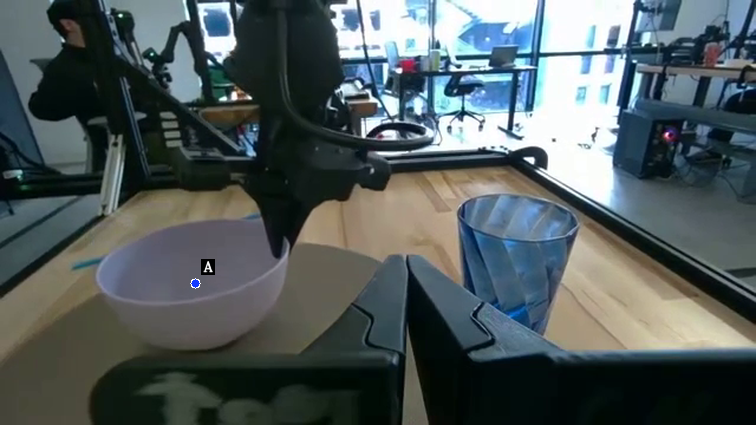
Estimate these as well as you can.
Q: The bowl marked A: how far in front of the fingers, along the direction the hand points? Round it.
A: 23cm
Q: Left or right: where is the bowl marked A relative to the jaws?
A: left
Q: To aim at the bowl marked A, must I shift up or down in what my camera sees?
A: down
